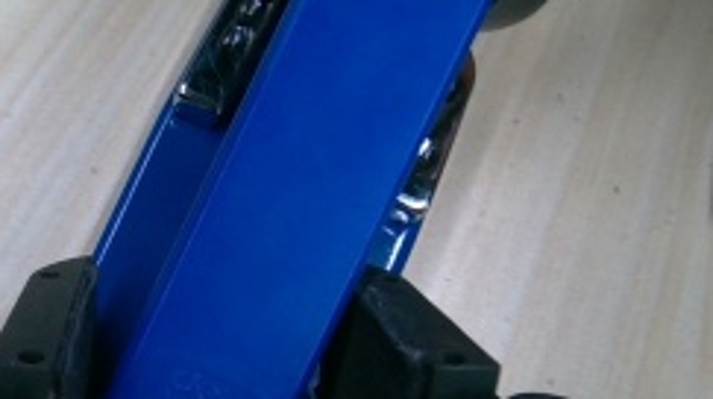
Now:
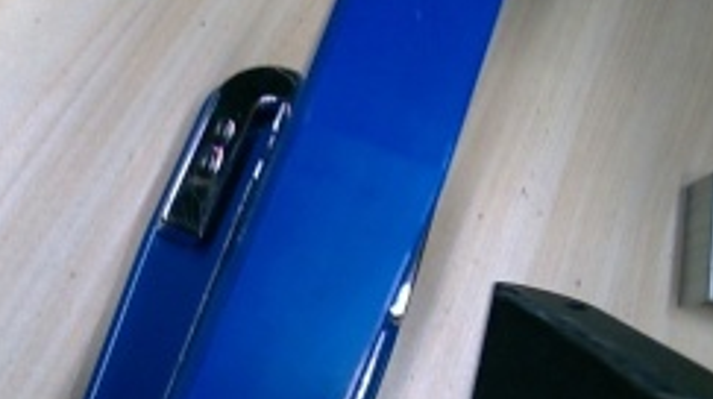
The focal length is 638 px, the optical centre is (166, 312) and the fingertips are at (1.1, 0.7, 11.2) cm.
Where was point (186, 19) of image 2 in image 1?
out of view
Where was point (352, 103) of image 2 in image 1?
out of view
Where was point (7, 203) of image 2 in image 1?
[25, 98]
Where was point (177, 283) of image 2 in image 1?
[187, 166]
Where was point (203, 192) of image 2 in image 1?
[225, 66]
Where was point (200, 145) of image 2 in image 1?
[222, 25]
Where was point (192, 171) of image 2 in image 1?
[214, 49]
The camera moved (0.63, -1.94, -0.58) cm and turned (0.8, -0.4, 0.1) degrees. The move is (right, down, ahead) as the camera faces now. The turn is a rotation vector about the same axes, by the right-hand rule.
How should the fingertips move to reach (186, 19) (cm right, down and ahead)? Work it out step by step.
Match in image 1: out of view, so can't triangulate
Depth by eye ≈ 16.2 cm
Right of the camera = (x - centre x) * depth / focal length = (186 - 166) * 16.2 / 638 = 0.5 cm
Down from the camera = (y - centre y) * depth / focal length = (19 - 312) * 16.2 / 638 = -7.4 cm
Offset = (right, down, depth) - fingertips = (0.5, -7.4, 16.2) - (1.1, 0.7, 11.2) = (-0.6, -8.1, 5.0) cm
Between the fingers? no
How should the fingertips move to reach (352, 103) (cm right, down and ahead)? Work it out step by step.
Match in image 1: out of view, so can't triangulate
Depth by eye ≈ 9.0 cm
Right of the camera = (x - centre x) * depth / focal length = (352 - 166) * 9.0 / 638 = 2.6 cm
Down from the camera = (y - centre y) * depth / focal length = (103 - 312) * 9.0 / 638 = -2.9 cm
Offset = (right, down, depth) - fingertips = (2.6, -2.9, 9.0) - (1.1, 0.7, 11.2) = (1.5, -3.6, -2.2) cm
Between the fingers? no
